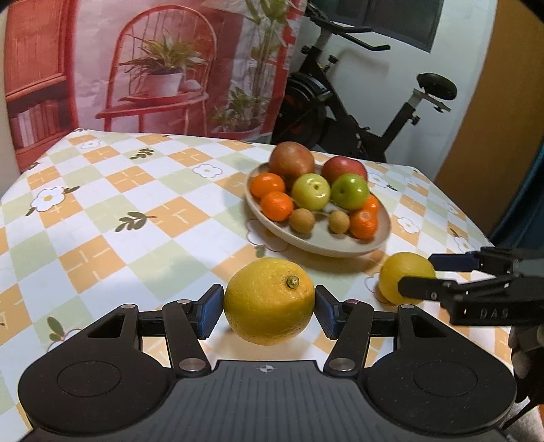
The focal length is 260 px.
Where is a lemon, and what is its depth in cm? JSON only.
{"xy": [269, 298], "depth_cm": 12.6}
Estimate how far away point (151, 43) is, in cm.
56.5
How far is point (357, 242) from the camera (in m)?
0.294
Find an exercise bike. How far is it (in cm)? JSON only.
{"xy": [303, 121], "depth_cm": 131.6}
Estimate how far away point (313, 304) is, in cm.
13.3
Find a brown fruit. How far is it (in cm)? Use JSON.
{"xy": [291, 160], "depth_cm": 31.5}
